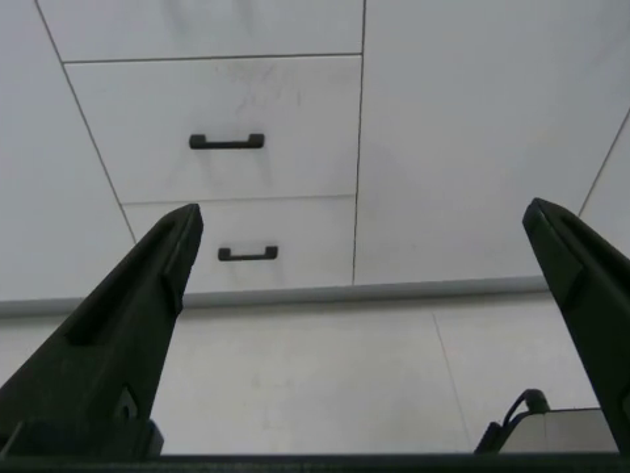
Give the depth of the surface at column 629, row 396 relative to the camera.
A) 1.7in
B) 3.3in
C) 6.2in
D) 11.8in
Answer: B
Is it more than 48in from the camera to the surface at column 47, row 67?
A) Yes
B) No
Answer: B
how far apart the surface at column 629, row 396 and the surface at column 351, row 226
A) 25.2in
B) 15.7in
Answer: A
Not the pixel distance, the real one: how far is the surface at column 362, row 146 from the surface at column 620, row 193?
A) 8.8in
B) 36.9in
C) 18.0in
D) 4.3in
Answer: C
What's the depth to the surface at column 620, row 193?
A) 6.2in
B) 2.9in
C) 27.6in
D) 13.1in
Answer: C
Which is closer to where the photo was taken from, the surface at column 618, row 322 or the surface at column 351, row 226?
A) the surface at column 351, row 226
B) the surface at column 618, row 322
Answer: B
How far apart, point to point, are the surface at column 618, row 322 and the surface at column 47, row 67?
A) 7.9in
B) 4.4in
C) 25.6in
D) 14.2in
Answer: C
